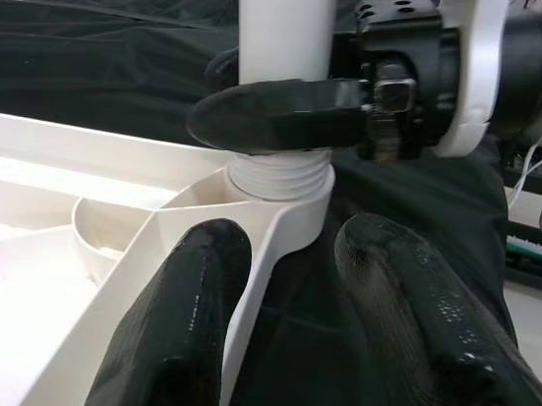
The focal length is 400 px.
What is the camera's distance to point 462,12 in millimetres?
130

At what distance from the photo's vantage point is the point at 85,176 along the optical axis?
20.7 centimetres

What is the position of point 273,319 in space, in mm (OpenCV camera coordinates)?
(1, 50, 171)

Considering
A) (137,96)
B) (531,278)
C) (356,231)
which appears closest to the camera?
(356,231)

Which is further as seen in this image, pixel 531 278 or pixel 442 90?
pixel 531 278

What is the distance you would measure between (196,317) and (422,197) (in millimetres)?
214

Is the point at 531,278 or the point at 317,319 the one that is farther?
the point at 531,278

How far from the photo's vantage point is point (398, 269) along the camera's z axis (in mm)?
70

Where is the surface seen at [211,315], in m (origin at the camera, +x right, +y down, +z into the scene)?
(-0.010, 0.018, 0.064)

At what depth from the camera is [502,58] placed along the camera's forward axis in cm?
13.5

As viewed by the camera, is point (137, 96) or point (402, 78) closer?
point (402, 78)

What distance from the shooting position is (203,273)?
7.0cm

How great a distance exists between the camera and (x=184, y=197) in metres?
0.181

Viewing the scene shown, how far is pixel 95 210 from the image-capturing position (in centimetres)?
18.5

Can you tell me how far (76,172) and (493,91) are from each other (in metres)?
0.192

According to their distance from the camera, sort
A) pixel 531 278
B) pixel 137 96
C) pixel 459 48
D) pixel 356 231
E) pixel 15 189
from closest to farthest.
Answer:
pixel 356 231, pixel 459 48, pixel 15 189, pixel 137 96, pixel 531 278

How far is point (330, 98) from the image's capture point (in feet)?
0.456

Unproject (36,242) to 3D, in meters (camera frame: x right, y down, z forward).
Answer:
(-0.114, 0.019, 0.191)

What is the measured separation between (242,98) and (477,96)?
78mm

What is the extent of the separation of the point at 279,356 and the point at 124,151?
0.403 ft

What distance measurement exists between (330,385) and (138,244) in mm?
89

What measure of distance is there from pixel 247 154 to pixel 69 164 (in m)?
0.106

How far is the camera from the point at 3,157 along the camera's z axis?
21.4 cm
